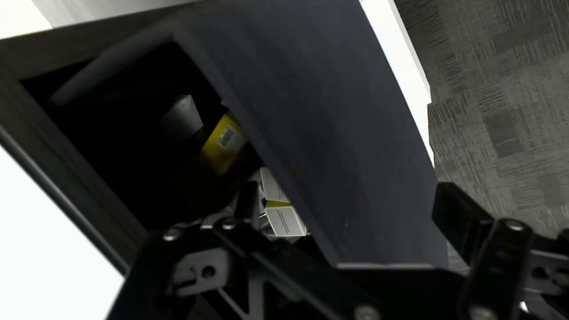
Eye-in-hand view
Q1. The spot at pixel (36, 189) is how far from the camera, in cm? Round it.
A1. 11

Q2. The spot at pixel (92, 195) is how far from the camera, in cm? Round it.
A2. 13

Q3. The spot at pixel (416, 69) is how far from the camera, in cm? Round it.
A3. 92

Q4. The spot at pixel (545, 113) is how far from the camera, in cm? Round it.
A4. 118

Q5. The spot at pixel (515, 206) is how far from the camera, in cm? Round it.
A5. 139

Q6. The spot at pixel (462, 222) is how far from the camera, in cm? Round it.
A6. 14

